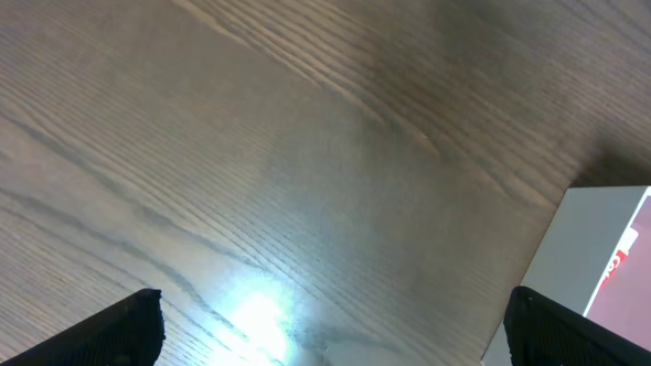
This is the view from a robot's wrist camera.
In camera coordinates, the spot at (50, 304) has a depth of 14.0 inches.
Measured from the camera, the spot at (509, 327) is 3.6 inches away.
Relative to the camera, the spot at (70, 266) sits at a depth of 14.0 inches.
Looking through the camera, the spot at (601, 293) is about 13.2 inches away.
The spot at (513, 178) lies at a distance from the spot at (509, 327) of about 11.4 inches.
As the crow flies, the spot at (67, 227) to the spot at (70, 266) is 1.5 inches.
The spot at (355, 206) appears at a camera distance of 13.7 inches.
